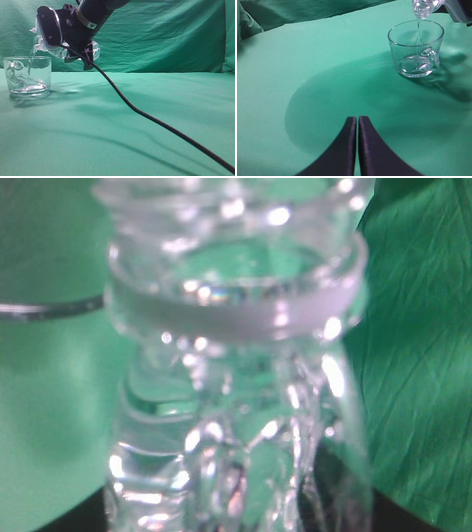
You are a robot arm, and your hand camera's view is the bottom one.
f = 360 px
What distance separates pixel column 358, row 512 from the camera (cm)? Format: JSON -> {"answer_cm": 7.0}
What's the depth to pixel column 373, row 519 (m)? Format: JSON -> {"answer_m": 0.071}
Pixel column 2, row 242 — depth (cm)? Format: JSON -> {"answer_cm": 17.3}
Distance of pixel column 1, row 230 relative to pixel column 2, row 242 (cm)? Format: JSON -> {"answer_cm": 0.6}
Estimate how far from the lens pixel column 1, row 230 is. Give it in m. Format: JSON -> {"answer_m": 0.171}
